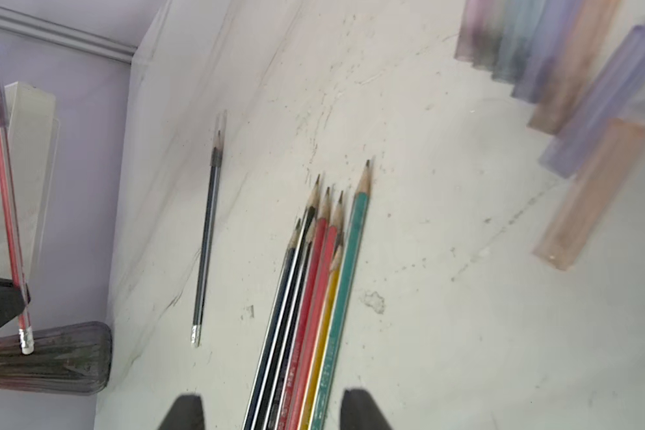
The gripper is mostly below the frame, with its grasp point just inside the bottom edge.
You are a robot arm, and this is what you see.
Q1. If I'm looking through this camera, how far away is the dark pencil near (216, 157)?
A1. From the lens, the dark pencil near (216, 157) is about 41.0 centimetres away.

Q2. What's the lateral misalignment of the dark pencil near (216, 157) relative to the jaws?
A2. To line the gripper up with the dark pencil near (216, 157), it needs to move 5.0 centimetres to the left.

